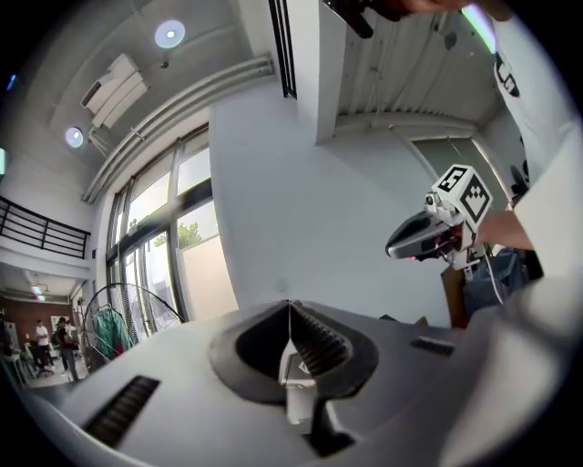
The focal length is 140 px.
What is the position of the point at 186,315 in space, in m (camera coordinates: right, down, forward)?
(-1.279, 1.005, 1.299)

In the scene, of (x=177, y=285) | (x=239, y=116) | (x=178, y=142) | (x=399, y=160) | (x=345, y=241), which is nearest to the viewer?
(x=345, y=241)

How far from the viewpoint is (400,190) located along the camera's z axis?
104.8 centimetres

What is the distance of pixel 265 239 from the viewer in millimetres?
1084

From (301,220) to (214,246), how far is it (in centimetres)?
110.6

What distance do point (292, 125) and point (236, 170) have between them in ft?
2.783

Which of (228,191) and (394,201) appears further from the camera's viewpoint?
(228,191)

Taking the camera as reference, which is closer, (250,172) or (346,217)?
(346,217)

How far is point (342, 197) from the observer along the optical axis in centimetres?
109.2

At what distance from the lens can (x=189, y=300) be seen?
1.376 metres

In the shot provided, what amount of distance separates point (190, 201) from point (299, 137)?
1.603 metres

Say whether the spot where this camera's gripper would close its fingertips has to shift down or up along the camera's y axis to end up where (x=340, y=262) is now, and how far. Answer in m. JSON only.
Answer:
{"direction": "down", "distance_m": 0.161}

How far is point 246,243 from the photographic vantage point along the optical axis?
109.6 centimetres

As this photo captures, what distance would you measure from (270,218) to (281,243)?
23.5 centimetres

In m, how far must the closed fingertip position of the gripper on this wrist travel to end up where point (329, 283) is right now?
0.932

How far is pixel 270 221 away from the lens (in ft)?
3.658

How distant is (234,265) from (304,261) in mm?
568

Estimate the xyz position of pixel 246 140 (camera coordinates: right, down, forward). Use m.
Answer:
(-0.517, -1.083, 1.393)

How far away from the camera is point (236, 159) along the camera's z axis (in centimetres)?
133.9

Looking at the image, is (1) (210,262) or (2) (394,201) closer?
(2) (394,201)

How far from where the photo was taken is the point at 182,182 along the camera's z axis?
1864 mm

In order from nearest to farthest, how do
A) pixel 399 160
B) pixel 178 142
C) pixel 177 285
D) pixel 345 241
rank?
pixel 345 241
pixel 399 160
pixel 177 285
pixel 178 142

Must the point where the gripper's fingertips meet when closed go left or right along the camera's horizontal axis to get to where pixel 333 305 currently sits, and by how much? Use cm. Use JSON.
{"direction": "right", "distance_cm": 30.4}

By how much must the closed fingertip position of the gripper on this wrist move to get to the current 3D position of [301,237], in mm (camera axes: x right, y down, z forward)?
(79, -20, 941)

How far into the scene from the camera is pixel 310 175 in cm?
117.5

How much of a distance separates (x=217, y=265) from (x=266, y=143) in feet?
4.823

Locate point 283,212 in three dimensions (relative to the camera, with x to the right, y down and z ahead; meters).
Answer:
(-0.057, -0.175, 1.119)
